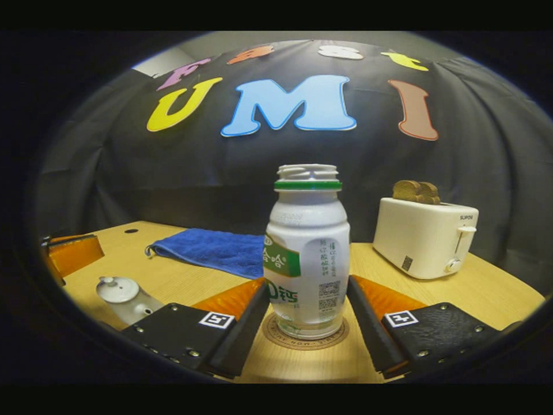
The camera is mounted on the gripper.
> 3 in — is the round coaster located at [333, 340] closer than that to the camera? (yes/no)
No
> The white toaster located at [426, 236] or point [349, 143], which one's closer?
The white toaster located at [426, 236] is nearer the lens.
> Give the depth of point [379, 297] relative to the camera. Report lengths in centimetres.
Maybe 8.5 cm.
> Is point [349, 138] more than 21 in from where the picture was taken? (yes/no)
No
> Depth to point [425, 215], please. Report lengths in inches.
7.4 in from the camera.
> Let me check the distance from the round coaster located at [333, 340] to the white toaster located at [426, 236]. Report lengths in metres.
My estimate is 0.216 m.
